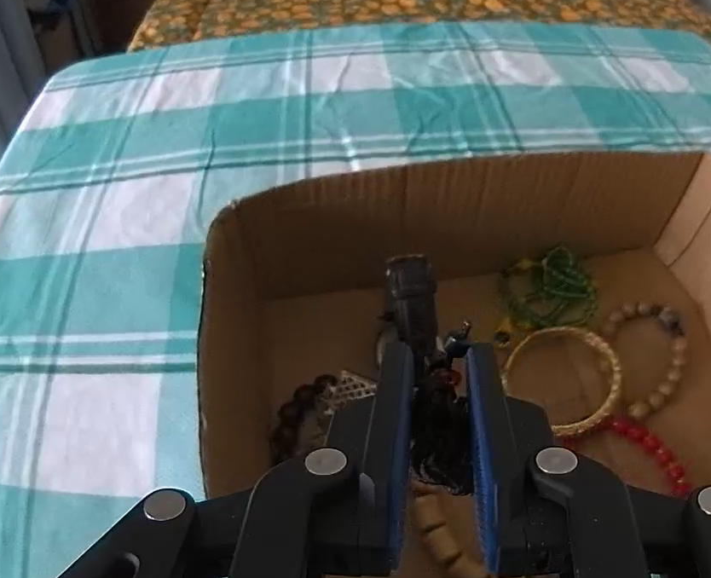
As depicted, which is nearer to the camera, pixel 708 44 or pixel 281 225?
pixel 281 225

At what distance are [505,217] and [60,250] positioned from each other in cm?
31.7

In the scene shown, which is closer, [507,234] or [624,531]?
[624,531]

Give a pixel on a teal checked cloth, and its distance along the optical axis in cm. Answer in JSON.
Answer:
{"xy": [98, 207], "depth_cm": 38.2}

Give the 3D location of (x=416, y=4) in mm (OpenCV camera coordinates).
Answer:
(144, -744, 1235)

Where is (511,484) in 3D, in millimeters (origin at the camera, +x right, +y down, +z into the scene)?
(23, 31, 76)

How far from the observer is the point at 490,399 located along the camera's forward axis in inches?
3.80

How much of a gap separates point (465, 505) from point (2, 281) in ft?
1.16

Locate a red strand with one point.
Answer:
[653, 445]

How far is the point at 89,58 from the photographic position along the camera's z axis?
190.3 cm

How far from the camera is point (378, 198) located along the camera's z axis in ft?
0.86

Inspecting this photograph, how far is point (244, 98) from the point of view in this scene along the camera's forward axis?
0.47 m

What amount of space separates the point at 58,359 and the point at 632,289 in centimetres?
37.6

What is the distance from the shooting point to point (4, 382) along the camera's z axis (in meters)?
0.29

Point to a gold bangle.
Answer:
(562,378)

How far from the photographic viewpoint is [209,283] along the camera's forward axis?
22.4 cm

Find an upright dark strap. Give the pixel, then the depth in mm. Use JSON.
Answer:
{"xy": [410, 297], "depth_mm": 236}

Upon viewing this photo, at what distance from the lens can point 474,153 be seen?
0.41 metres

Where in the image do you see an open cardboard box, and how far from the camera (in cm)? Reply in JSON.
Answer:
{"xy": [234, 309], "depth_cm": 25.4}

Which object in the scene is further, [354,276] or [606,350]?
[354,276]

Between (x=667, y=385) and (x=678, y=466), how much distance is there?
0.05m

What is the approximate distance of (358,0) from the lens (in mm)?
1256
